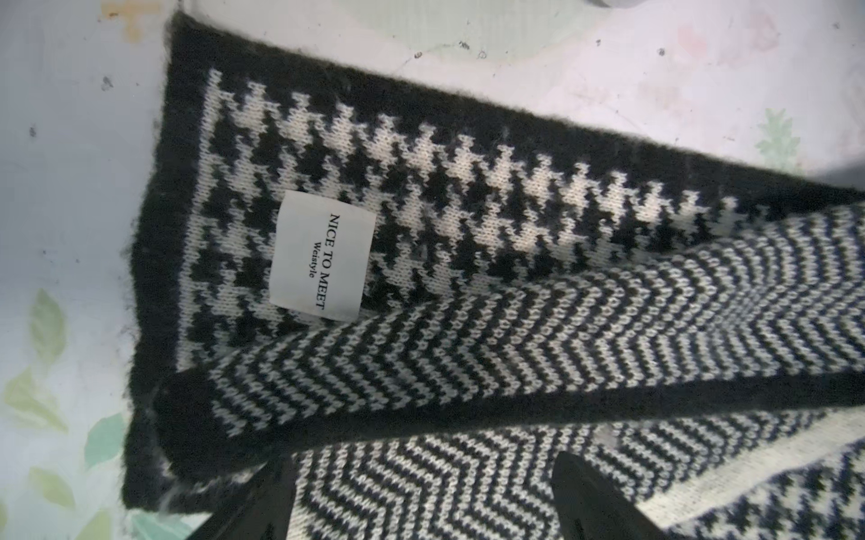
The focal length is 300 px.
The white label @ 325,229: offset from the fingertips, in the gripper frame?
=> It's 4.3 cm left, 4.8 cm up and 6.7 cm forward.
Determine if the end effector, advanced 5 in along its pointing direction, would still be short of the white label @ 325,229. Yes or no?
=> No.
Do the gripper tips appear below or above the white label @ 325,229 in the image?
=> The gripper tips appear below the white label @ 325,229 in the image.
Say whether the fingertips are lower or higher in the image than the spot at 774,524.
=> In the image, the fingertips appear higher than the spot at 774,524.
